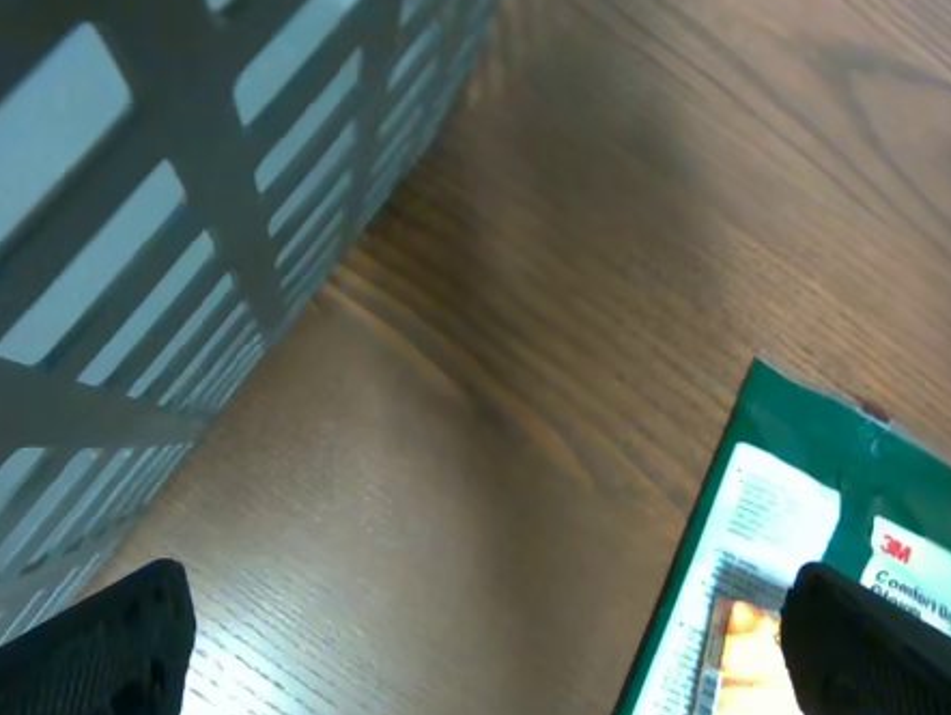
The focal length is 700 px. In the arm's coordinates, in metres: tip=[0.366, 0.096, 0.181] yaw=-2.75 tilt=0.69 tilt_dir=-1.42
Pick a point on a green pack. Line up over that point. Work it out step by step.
Green pack: pixel (829, 492)
Where the gripper would land: (385, 536)
Offset right in the image ≈ 0.189 m
Offset up in the image ≈ 0.020 m
Image right, in the arm's axes = (cos(yaw), sin(yaw)) = (cos(-2.75), sin(-2.75)) = (-0.924, -0.382)
Image up, in the arm's axes = (-sin(yaw), cos(yaw)) = (0.382, -0.924)
Move = offset right × image right + offset up × image up = 0.189 × (-0.924, -0.382) + 0.020 × (0.382, -0.924) = (-0.167, -0.091) m
Target = tip + move = (0.366, 0.096) + (-0.167, -0.091) = (0.199, 0.005) m
Distance to move = √((-0.167)² + (-0.091)²) = 0.190 m
Lined up before the move (within 0.02 m)? 0.190 ≥ 0.02, so no
